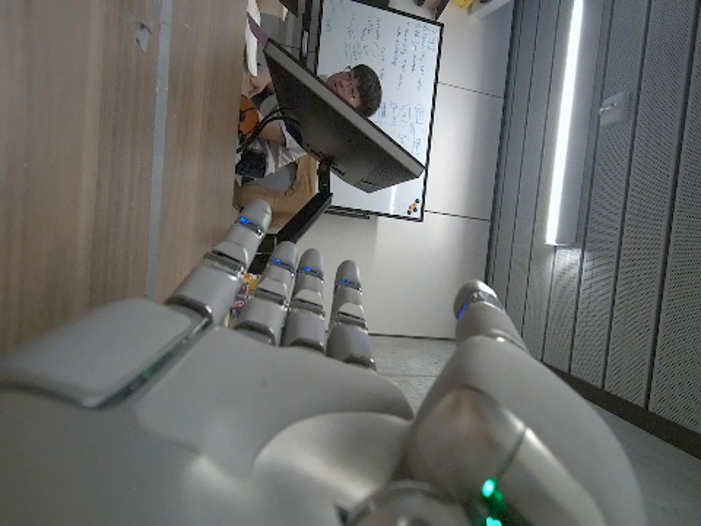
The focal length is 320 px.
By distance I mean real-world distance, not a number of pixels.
est. distance point (669, 44) to point (339, 446): 2002 mm.
est. distance point (95, 176) to point (249, 230): 120 mm.
est. distance point (581, 440) to point (542, 59): 2624 mm.
distance from camera to point (581, 440): 53 mm.
